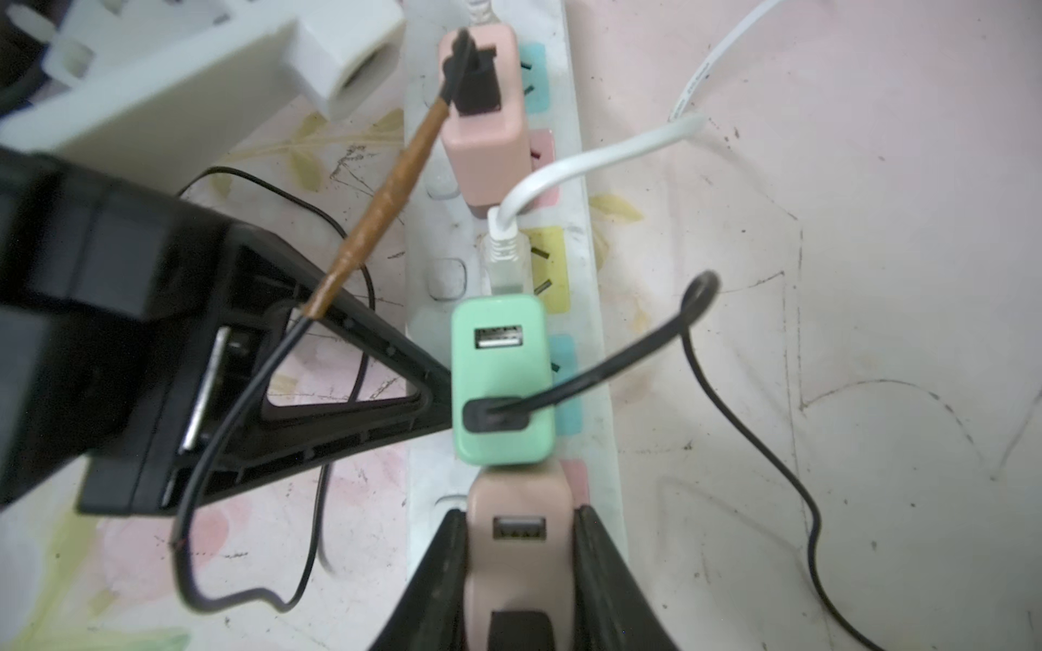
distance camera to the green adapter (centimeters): 9.0
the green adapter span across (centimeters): 2.4
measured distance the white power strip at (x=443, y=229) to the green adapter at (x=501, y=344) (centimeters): 8.1
